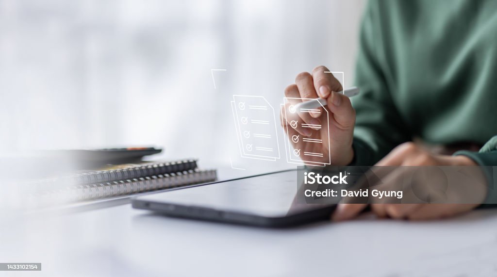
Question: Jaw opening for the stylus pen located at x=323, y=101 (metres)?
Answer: 0.007 m

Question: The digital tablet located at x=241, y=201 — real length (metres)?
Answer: 0.224 m

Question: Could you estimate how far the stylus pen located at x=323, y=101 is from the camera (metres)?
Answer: 0.924 m

